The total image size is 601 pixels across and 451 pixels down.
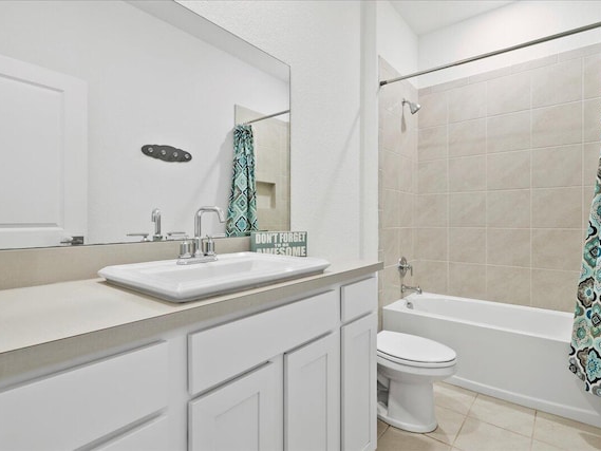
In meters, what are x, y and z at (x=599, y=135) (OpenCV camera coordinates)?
(1.96, -0.59, 2.19)

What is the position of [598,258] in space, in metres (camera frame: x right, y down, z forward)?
(1.48, 0.16, 1.66)

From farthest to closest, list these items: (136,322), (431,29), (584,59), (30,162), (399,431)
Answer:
(431,29) → (584,59) → (399,431) → (30,162) → (136,322)

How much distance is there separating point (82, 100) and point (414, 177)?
2492mm

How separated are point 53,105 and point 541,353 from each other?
8.22ft

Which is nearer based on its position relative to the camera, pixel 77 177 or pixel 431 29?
pixel 77 177

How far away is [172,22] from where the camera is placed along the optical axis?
1.28 meters

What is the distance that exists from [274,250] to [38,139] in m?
0.90

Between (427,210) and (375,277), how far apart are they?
1677 millimetres

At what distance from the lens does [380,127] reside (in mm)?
2417

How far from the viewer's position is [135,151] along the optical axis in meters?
1.19

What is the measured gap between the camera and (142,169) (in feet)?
3.97

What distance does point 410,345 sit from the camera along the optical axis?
6.33ft

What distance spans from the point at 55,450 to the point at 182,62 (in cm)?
125

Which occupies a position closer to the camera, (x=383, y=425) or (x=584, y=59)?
(x=383, y=425)

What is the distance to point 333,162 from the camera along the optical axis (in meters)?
2.05

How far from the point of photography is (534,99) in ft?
7.99

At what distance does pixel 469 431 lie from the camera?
5.76 feet

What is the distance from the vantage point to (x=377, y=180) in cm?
236

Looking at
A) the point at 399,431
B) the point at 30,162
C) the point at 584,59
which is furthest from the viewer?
the point at 584,59

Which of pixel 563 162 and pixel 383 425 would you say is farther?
pixel 563 162

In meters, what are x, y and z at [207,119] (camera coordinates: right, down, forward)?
(-0.38, -0.43, 1.41)

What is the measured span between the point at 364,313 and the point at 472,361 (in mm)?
1229
